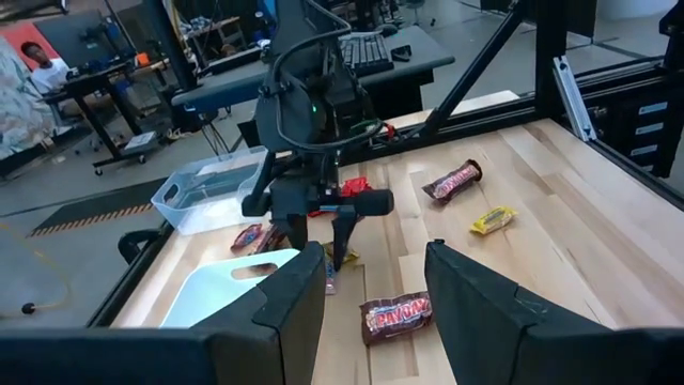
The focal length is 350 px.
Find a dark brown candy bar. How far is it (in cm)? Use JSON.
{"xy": [392, 316], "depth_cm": 33.8}
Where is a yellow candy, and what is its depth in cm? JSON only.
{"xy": [495, 219], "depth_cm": 43.2}
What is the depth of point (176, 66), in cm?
96.7
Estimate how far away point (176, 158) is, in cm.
356.7
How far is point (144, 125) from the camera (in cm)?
425.9
